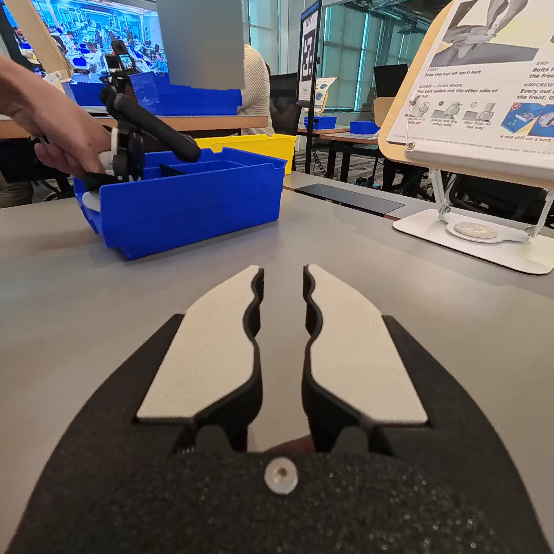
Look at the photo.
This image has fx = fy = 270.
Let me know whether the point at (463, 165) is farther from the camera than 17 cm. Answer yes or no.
yes
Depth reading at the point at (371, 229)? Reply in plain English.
Depth: 48 cm.
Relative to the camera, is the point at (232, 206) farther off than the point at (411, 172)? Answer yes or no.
no
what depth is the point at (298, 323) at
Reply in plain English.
That's 27 cm.
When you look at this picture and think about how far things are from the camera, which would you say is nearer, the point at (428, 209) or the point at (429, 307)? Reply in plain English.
I'd say the point at (429, 307).
